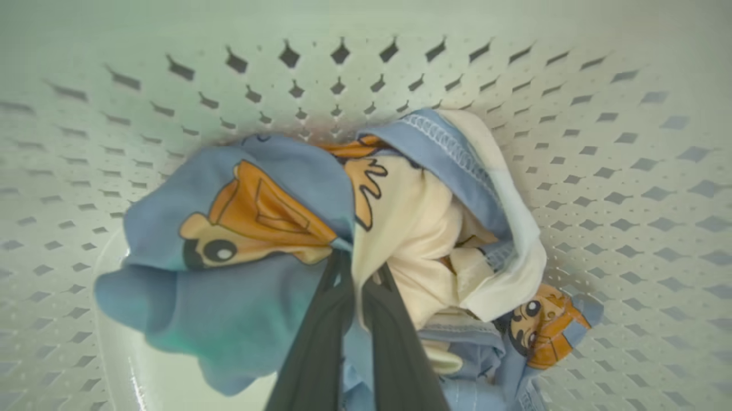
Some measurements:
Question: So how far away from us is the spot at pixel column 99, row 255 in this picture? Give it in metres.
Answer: 0.133 m

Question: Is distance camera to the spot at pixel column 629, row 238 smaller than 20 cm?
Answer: yes

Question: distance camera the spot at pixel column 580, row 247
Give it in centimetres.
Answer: 11.9 cm

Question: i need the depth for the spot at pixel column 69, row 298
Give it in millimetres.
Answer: 127 mm

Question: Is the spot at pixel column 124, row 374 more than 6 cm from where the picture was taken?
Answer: yes

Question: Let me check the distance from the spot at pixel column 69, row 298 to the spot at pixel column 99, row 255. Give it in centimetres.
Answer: 2.3 cm

